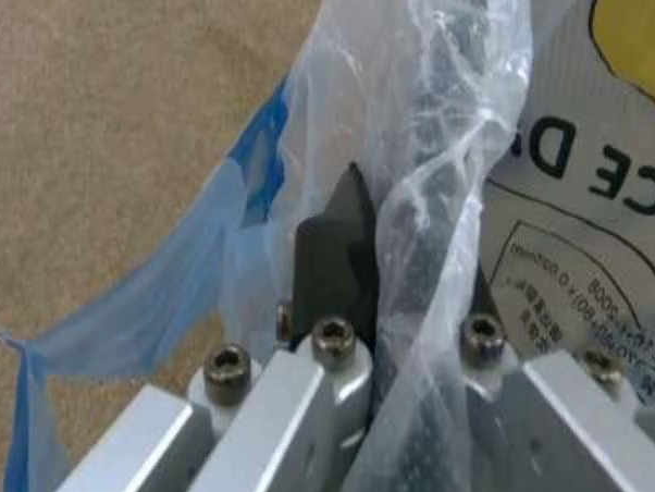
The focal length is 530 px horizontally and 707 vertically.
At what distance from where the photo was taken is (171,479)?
82 millimetres

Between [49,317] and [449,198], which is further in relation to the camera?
[49,317]

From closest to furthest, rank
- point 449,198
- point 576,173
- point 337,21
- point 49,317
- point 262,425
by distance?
1. point 262,425
2. point 449,198
3. point 337,21
4. point 576,173
5. point 49,317

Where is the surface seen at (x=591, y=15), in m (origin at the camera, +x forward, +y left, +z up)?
(0.168, -0.085, 0.055)

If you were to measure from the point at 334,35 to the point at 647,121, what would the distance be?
0.121 m

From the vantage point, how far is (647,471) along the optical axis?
0.071 m

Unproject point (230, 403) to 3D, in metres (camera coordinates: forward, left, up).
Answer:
(0.098, 0.017, -0.021)

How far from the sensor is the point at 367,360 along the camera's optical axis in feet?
0.340

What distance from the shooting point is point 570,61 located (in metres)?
0.181

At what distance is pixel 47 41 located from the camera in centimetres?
41.1

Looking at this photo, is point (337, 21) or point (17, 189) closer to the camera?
point (337, 21)

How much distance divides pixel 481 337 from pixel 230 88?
0.381 metres

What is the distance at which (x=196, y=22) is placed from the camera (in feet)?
1.490

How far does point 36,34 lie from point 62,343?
18.8 centimetres

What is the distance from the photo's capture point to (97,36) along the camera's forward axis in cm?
42.4

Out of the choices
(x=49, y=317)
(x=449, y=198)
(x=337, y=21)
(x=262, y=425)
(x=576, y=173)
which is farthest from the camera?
(x=49, y=317)

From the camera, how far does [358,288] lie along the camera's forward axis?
0.114m

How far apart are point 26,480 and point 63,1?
27.3 cm

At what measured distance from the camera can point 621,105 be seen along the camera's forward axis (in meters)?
0.187

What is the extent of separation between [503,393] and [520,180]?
0.139 meters

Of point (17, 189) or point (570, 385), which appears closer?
point (570, 385)

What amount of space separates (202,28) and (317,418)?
1.351 feet

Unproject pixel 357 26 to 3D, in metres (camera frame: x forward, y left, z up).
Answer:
(0.131, -0.008, 0.041)
